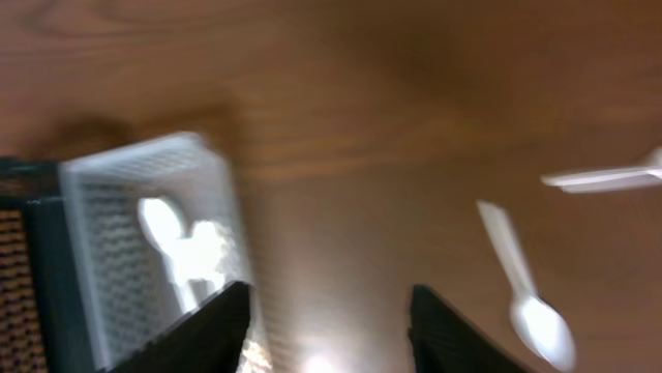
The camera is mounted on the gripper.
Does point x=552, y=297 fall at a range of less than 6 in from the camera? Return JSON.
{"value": false}
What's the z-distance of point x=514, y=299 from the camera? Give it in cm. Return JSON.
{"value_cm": 35.4}
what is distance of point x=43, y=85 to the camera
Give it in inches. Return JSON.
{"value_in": 15.7}
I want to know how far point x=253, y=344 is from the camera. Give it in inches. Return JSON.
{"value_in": 14.5}
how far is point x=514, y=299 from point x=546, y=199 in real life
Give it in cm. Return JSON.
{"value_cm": 11.3}
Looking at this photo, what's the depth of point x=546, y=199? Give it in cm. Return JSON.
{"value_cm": 35.8}
